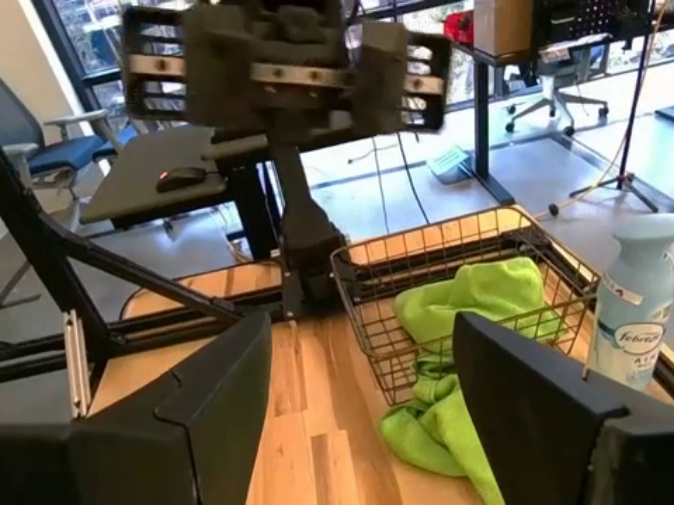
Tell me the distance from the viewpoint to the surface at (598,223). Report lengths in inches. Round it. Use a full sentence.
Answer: From the lens, the surface at (598,223) is about 88 inches away.
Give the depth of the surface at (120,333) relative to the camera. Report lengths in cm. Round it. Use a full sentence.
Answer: The surface at (120,333) has a depth from the camera of 76 centimeters.
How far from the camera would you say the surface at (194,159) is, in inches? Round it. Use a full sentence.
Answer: Measured from the camera, the surface at (194,159) is 48 inches away.
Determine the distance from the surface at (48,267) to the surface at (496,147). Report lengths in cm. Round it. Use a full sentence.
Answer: The straight-line distance between the surface at (48,267) and the surface at (496,147) is 304 centimeters.
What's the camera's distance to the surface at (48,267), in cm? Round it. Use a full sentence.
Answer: The range from the camera to the surface at (48,267) is 62 centimeters.
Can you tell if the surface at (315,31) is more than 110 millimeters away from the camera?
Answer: Yep.
